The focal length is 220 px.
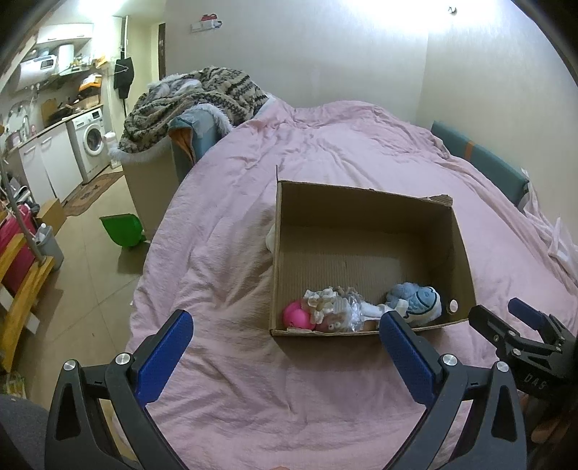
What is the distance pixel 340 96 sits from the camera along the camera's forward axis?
4.589 ft

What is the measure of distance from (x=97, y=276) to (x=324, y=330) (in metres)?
1.228

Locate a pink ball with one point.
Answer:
(296, 315)

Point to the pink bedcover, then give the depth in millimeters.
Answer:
(235, 217), 440 millimeters

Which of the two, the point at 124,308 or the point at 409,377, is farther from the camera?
the point at 124,308

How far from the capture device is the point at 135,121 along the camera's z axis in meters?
0.649

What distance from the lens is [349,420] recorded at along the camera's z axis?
7.57 inches

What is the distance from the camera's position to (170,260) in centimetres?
34.7

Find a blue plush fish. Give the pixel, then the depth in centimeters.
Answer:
(421, 302), 25.2 centimeters

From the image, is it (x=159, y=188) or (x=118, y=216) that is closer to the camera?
(x=159, y=188)

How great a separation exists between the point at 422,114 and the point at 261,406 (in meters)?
2.176

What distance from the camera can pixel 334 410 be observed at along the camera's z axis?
0.203 meters

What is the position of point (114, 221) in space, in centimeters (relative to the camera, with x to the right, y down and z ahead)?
(-87.3, -12.2, 87.8)

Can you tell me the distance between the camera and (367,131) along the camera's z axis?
1176mm

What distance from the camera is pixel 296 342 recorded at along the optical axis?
10.61 inches

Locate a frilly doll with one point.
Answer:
(334, 307)

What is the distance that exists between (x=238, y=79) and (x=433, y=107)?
5.181ft

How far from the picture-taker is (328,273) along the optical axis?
33.4 cm

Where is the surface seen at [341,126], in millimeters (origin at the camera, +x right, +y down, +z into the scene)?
(352, -756, 1235)

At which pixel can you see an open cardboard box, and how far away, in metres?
[365, 203], 0.303 metres

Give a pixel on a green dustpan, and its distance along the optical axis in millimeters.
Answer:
(121,228), 910 millimeters

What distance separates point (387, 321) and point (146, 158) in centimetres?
84.4

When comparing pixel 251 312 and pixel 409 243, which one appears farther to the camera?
pixel 409 243
